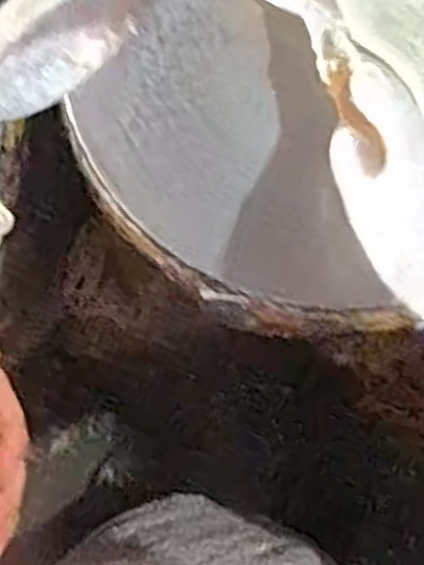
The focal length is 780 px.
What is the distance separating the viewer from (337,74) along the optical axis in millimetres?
484

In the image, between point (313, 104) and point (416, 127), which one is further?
point (313, 104)

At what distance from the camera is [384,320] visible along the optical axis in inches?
20.63

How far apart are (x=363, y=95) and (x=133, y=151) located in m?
0.165

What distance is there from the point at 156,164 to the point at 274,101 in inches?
3.60

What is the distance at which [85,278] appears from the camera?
86.7 centimetres

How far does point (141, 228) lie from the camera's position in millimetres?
536

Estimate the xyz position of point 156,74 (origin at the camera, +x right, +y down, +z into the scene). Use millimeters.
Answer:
(-38, -146, 542)

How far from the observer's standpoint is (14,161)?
22.03 inches

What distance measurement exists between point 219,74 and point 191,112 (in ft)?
0.111

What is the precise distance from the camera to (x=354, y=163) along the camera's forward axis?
0.439m

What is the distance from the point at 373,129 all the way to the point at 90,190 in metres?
0.209

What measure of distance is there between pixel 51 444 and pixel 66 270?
60.7cm

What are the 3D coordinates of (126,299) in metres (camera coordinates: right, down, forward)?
(-0.097, 0.019, 0.909)

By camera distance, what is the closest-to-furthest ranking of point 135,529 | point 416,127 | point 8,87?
point 8,87, point 416,127, point 135,529

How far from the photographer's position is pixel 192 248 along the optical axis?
522 mm

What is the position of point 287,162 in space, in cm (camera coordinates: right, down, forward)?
(5.1, -8.2, 52.7)

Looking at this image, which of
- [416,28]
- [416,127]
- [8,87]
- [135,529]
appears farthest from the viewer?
[135,529]

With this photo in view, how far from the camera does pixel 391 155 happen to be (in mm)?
430

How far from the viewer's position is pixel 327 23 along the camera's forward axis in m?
0.496

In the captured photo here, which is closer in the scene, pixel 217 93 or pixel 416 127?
pixel 416 127

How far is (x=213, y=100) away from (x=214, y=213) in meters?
0.081

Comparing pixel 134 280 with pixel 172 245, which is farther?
pixel 134 280
